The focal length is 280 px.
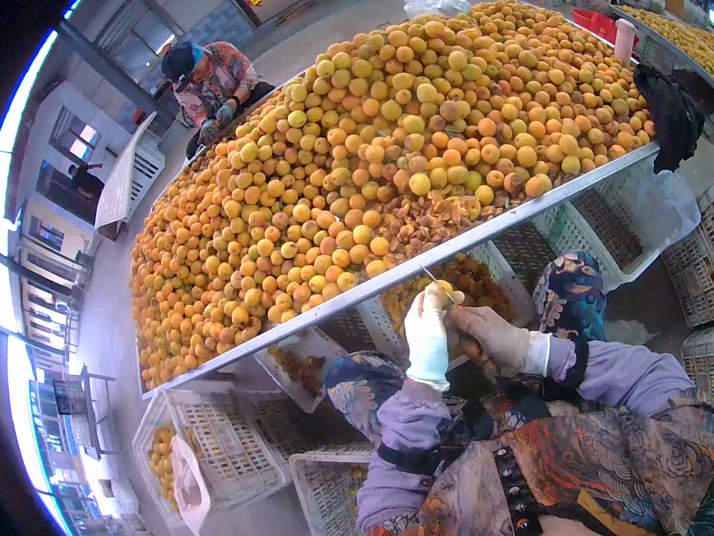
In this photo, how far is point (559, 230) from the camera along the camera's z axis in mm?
657

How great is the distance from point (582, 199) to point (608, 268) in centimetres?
38.9

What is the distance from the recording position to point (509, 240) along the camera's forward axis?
830mm

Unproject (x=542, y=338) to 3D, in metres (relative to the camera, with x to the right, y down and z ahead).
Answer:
(0.235, 0.091, 0.284)

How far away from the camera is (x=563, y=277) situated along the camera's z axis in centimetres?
34.0

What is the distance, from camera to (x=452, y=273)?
76.8 cm

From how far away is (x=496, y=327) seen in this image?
314mm

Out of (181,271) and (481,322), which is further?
(181,271)

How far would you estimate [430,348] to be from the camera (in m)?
0.335

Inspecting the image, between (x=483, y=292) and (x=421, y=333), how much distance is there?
0.425 metres

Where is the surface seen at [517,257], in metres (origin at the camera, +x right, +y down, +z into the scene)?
(0.536, -0.038, 0.806)

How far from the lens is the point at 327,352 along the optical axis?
3.051 ft

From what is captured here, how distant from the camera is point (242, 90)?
39.29 inches

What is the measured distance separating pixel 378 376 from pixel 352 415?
8.4cm

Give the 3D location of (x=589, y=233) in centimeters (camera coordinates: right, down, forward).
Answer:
(57.4, -9.3, 49.8)

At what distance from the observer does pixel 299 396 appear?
2.924 feet

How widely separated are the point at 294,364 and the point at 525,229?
3.199ft

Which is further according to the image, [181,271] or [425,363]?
[181,271]

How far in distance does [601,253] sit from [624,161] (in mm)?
257

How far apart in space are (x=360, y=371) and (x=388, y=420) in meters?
0.127
